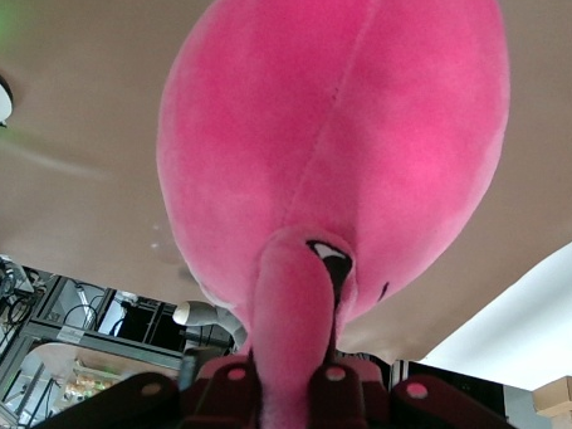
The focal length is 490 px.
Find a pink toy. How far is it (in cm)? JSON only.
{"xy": [335, 103], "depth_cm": 17.3}
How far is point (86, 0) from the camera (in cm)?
58.4
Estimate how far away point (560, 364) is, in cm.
126.9
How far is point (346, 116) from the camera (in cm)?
17.2
